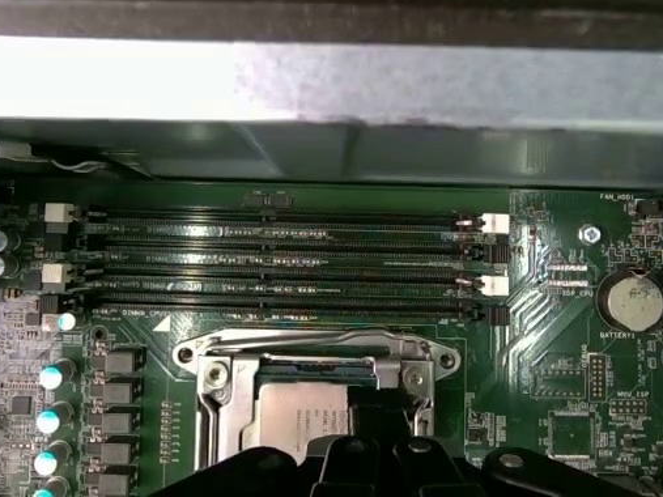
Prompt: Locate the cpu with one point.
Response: (x=292, y=413)

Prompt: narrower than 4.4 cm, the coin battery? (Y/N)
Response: Y.

